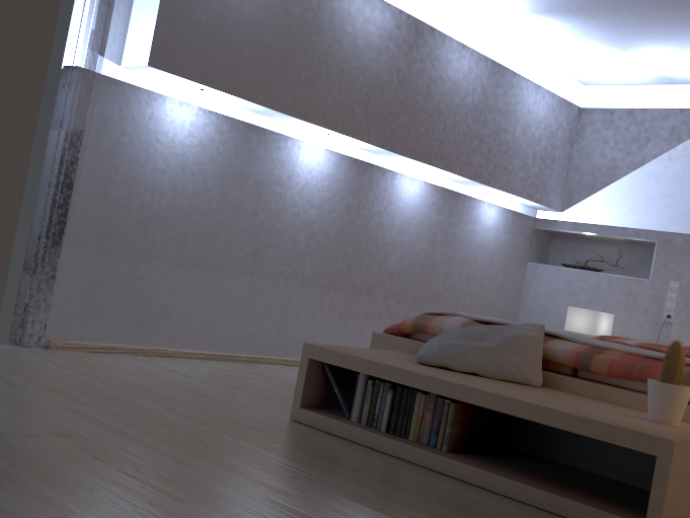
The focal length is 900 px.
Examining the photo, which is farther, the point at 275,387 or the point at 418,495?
the point at 275,387

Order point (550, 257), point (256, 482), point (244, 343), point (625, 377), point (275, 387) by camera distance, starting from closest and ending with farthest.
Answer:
1. point (256, 482)
2. point (625, 377)
3. point (275, 387)
4. point (244, 343)
5. point (550, 257)

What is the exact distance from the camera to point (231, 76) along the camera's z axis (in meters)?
4.50

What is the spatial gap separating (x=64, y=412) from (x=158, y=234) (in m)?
1.79

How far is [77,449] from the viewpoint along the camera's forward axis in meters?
2.43

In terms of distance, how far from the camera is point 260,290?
16.8ft

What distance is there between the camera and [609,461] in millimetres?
3173

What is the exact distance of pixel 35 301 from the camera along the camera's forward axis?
4128 millimetres

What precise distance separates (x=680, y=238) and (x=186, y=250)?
3.57m

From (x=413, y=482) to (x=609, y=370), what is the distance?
104cm

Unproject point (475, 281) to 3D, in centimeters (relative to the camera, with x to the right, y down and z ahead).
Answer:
(97, 16, 662)

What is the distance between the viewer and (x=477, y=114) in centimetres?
602

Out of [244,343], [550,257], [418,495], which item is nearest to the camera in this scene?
[418,495]

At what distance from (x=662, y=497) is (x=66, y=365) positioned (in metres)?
2.47

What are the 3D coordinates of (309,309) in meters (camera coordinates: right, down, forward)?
(-0.21, 0.30, 5.41)

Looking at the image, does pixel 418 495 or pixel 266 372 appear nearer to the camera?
pixel 418 495

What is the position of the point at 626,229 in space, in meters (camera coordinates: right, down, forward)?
(2.07, -0.22, 6.59)

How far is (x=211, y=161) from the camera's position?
475 centimetres

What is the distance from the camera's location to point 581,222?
6847 millimetres

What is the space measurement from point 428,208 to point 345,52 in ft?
4.78

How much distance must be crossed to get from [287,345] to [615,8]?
273 cm

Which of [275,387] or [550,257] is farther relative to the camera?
[550,257]

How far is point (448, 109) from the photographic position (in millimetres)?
5785
